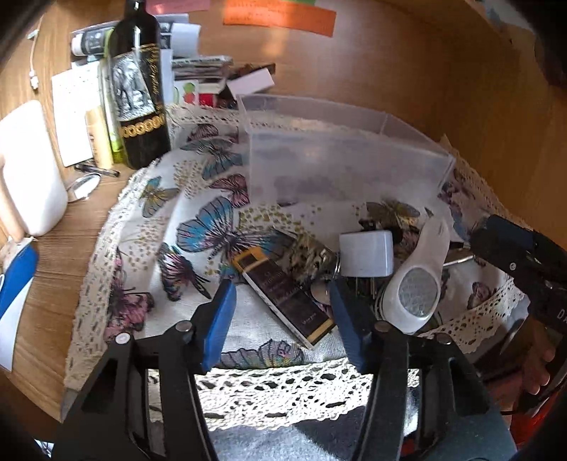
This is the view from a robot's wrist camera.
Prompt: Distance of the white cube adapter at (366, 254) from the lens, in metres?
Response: About 0.133 metres.

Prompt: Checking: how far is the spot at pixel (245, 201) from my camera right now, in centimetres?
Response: About 20.3 centimetres.

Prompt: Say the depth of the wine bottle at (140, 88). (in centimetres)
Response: About 17.1 centimetres.

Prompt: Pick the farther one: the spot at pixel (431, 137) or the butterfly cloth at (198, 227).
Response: The spot at pixel (431, 137).

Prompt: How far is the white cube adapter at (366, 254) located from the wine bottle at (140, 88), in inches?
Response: About 11.2 inches.

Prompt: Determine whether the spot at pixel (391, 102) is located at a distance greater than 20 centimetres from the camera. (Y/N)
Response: Y.

